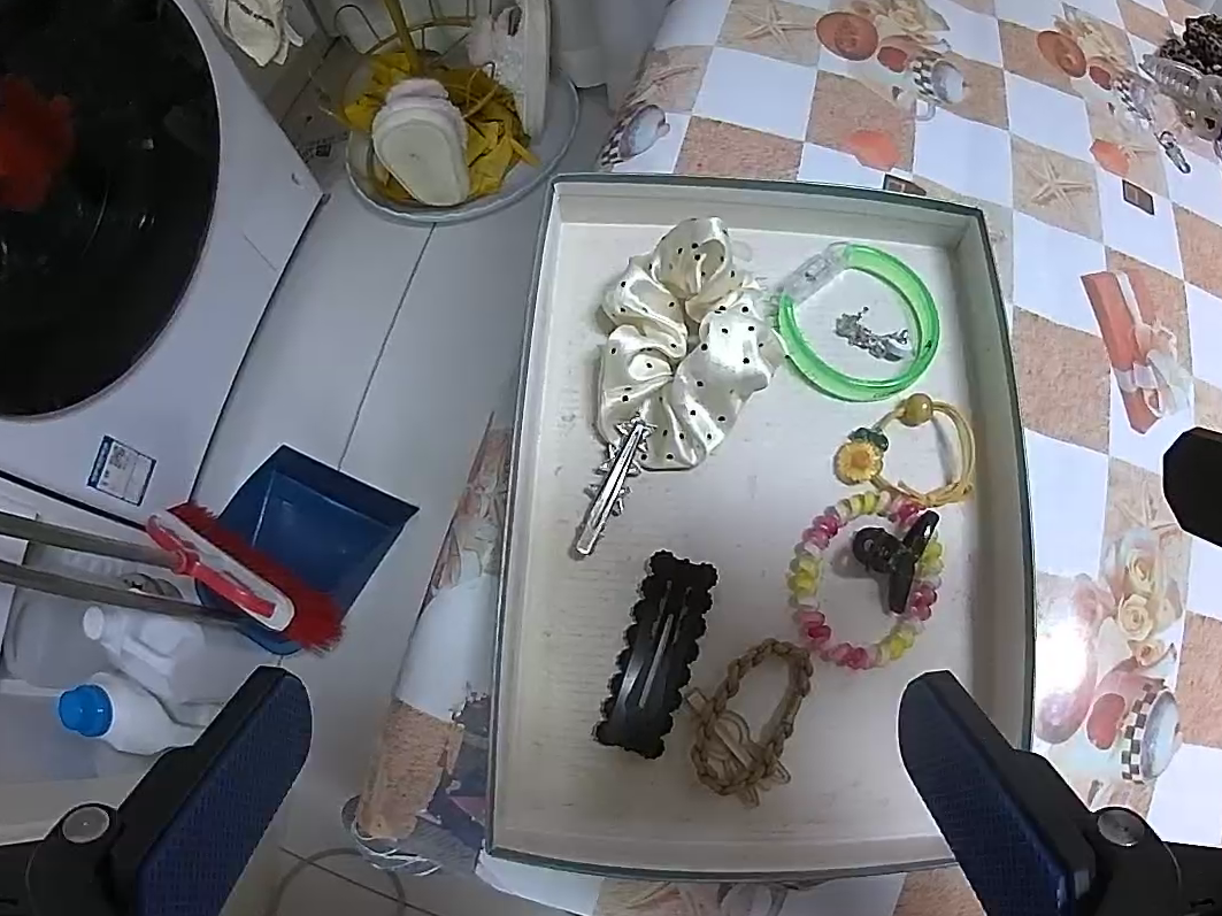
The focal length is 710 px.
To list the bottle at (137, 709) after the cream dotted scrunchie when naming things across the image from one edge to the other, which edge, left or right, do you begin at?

right

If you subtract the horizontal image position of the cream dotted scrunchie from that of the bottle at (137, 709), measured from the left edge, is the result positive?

no

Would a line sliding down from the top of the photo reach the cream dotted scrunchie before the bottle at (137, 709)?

yes

